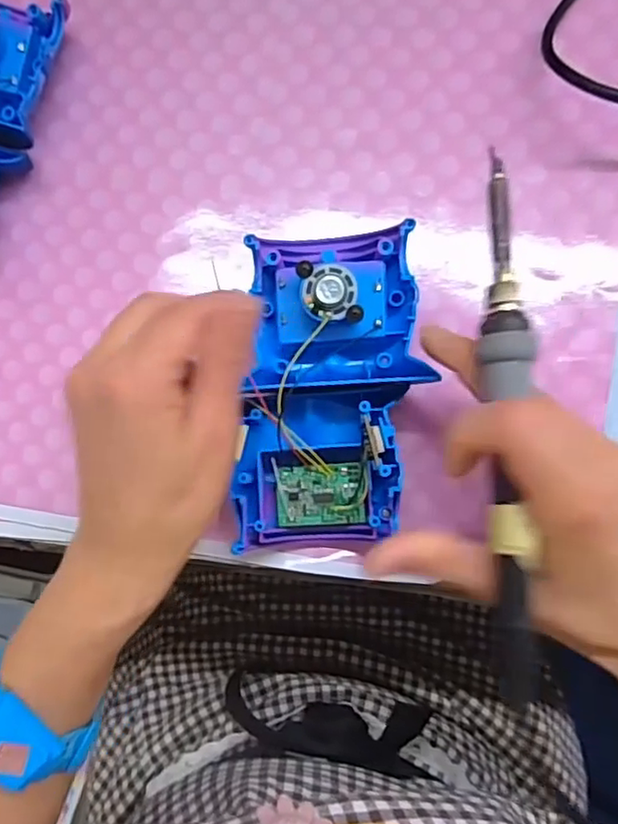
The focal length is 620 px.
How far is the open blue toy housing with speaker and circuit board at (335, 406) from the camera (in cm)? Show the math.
Endpoints: (346, 237), (327, 541)
Real size ≈ 15.1 cm
Size in pixels = sqrt((346 - 327)^2 + (541 - 237)^2) = 305 px
Depth = focal length * real size / size in pixels = 620 * 15.1 / 305 = 30.7 cm
